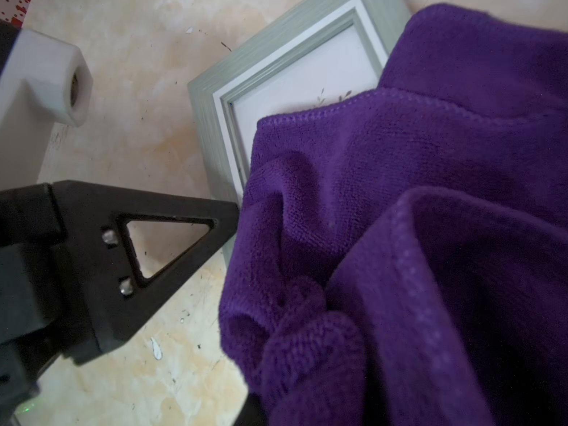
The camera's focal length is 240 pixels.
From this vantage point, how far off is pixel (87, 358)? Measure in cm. 10.2 cm
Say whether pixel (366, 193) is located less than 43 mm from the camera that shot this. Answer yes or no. No
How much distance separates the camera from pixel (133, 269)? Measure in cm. 11.6 cm
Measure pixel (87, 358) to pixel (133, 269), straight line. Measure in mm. 35 mm
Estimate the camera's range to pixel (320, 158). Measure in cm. 12.4 cm
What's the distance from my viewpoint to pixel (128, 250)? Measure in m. 0.118 m
